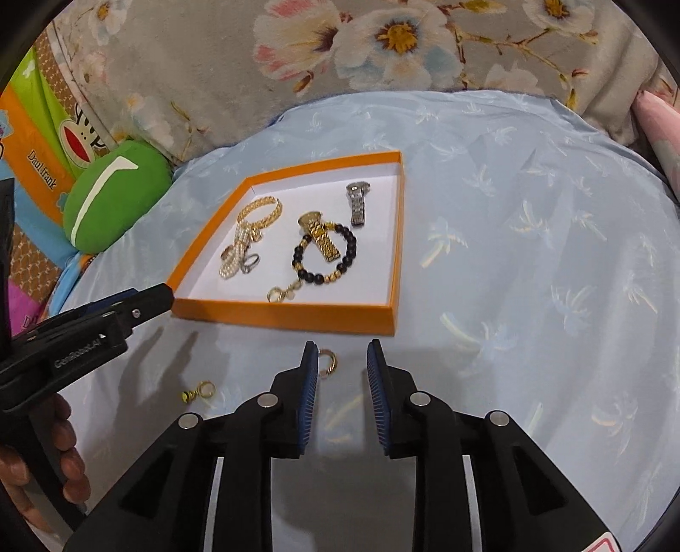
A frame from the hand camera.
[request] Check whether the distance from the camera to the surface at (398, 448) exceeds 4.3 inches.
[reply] No
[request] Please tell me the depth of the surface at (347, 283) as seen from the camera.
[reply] 19.6 centimetres
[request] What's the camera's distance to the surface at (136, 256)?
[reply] 34.8 centimetres
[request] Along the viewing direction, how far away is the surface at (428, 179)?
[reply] 25.9 centimetres
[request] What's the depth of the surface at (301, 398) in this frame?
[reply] 8.1 centimetres
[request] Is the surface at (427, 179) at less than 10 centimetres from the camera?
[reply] No
